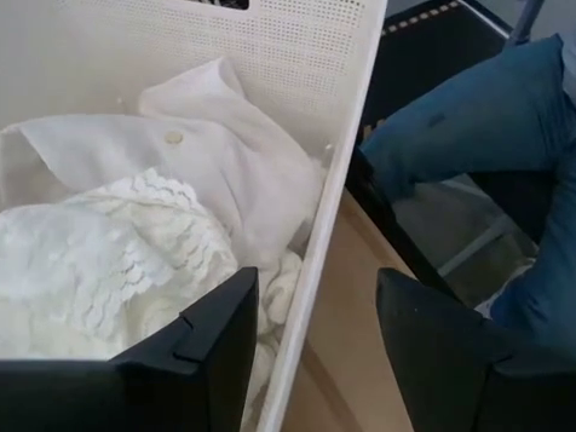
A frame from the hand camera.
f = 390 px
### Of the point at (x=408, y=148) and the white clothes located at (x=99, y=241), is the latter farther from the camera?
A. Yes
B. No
B. No

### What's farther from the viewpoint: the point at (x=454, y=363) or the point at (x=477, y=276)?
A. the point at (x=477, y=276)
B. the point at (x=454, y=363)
A. the point at (x=477, y=276)

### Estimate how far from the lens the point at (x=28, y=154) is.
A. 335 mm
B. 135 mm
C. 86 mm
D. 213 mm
A. 335 mm

